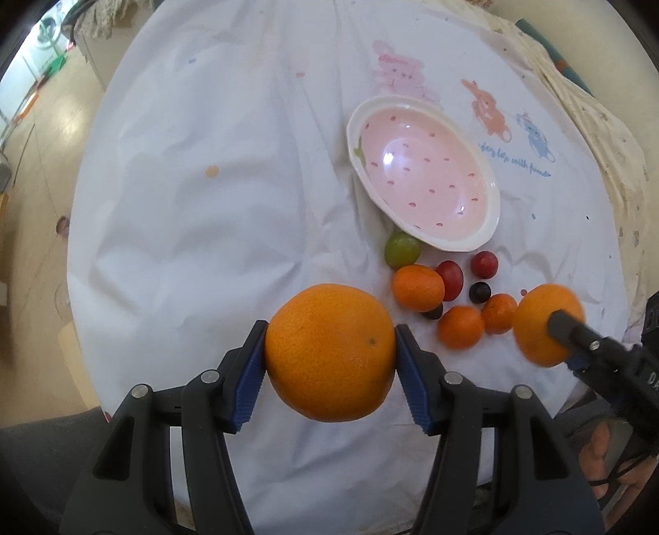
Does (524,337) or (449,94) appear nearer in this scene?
(524,337)

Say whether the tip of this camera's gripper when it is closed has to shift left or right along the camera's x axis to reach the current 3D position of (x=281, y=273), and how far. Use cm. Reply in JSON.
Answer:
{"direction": "left", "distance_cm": 3.6}

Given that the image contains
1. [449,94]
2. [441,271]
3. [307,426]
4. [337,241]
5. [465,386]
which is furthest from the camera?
[449,94]

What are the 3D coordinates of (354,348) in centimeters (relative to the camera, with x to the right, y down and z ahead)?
(0.8, 3.1, 9.0)

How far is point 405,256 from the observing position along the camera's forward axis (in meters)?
0.209

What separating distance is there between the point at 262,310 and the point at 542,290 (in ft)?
0.646

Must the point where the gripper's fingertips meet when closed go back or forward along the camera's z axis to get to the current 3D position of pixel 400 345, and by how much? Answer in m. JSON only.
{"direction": "back", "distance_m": 0.030}

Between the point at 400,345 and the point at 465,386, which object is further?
the point at 400,345

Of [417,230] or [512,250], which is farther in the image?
[512,250]

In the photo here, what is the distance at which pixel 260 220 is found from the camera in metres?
0.183

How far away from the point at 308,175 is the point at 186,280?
5.11 inches

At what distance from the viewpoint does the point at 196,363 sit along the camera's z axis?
14.4cm

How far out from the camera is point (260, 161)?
18.9cm

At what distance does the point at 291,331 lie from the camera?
95mm

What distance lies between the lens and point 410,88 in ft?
0.949

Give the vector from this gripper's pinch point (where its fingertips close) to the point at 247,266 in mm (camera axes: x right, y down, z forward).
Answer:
(-59, -34, 43)

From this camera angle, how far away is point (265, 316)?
0.167 m

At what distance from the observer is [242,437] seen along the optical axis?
0.467 feet

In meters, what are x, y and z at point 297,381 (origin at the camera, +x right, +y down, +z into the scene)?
(-0.012, 0.044, 0.087)

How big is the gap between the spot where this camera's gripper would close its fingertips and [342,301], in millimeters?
33

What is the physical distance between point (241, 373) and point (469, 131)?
15.65 inches

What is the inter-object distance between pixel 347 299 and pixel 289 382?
1.63 inches

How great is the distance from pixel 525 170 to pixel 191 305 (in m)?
0.495

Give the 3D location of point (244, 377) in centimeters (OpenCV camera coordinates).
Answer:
(-2.9, 3.8, 7.6)

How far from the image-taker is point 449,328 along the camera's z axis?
0.675 feet

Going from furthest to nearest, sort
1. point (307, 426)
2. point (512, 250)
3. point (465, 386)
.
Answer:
point (512, 250) > point (307, 426) > point (465, 386)

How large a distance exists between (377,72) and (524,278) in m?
0.349
